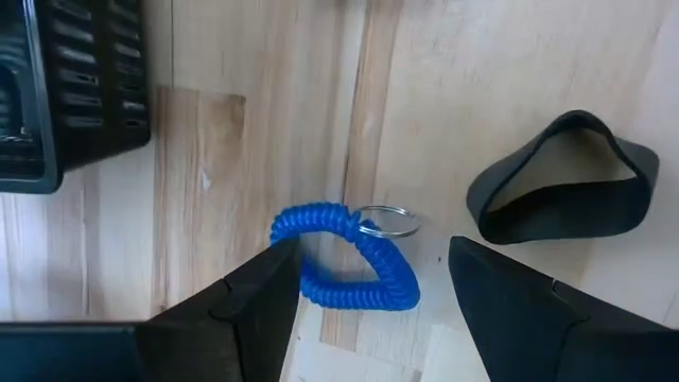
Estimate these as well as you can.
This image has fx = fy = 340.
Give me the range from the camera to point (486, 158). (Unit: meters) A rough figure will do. around 0.12 meters
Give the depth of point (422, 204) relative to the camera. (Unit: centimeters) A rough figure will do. around 13 centimeters
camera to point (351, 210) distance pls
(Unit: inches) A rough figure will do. around 5 inches
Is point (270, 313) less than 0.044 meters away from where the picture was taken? no
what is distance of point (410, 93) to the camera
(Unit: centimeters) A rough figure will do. around 12 centimeters
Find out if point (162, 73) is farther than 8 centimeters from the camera yes
